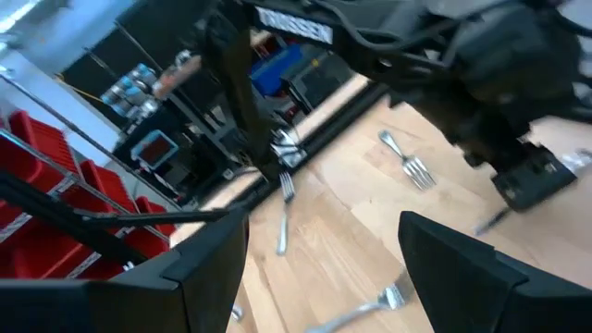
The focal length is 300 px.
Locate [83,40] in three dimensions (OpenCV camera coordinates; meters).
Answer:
(-2.441, -1.461, 3.379)

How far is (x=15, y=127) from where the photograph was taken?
131.9cm

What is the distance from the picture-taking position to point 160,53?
3.433 meters

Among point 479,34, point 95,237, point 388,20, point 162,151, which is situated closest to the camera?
point 479,34

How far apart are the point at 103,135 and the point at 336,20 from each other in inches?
161.93

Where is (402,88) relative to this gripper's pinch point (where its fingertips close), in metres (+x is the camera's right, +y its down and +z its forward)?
(0.092, -0.096, 0.179)

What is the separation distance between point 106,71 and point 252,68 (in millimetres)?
1908

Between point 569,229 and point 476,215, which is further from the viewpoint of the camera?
point 476,215

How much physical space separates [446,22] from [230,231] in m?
0.273

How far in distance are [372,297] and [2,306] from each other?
41.2 centimetres

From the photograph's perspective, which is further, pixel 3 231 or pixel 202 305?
pixel 3 231

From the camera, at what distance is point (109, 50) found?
3354 mm

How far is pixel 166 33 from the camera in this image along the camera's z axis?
336.1cm

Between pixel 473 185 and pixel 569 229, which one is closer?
pixel 569 229

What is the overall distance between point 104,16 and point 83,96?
0.947 meters

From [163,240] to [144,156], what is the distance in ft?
3.554

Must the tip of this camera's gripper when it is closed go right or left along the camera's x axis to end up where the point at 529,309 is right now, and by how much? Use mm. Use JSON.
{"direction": "right", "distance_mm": 32}

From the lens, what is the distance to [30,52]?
336.2cm

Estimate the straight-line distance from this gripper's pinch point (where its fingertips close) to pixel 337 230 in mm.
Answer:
413

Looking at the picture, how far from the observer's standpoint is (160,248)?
1.589 metres

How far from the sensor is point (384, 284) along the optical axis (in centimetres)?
39.6

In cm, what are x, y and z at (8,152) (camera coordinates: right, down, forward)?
(-118.7, -6.6, 121.8)

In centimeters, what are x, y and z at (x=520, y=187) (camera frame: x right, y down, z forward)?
(20.8, 1.8, 27.6)

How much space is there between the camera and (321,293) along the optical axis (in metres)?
0.442

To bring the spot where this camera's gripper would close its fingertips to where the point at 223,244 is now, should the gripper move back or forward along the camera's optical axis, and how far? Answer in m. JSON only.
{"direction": "back", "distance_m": 0.031}

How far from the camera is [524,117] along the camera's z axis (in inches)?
11.46

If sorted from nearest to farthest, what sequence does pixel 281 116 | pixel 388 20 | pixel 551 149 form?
pixel 388 20 < pixel 551 149 < pixel 281 116
